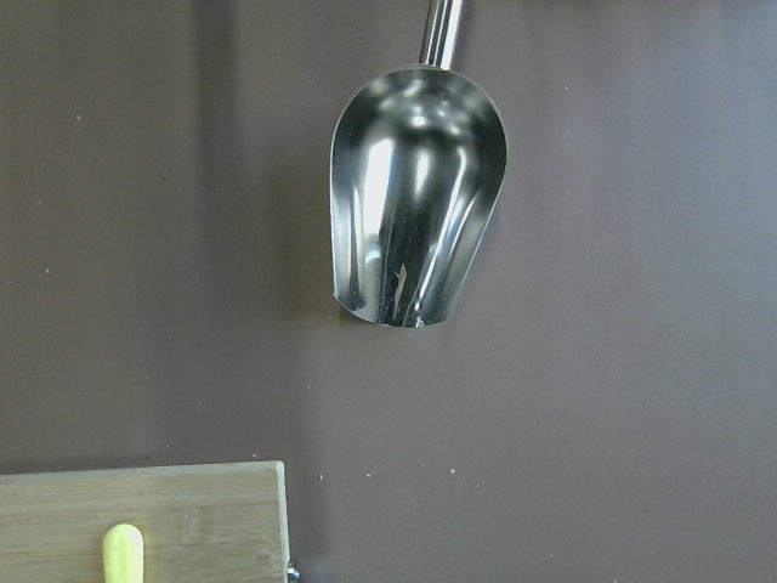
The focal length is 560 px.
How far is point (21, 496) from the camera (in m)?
0.326
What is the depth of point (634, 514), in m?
0.344
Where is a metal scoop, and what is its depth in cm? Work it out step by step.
Location: (413, 207)
Opposite edges: (417, 63), (417, 327)
Span in pixels = 327 - 63 = 264 px
True span ≈ 14.4 cm
Depth = focal length · true span / span in pixels = 560 · 14.4 / 264 = 30.5 cm
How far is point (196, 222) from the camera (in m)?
0.343
